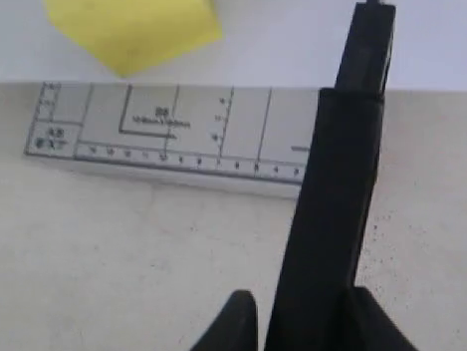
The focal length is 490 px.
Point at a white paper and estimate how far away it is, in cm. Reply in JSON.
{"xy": [285, 25], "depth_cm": 24.7}
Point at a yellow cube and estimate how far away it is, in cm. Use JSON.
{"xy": [134, 23], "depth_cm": 22.1}
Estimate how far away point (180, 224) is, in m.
0.277
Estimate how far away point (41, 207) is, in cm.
29.8
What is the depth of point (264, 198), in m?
0.270
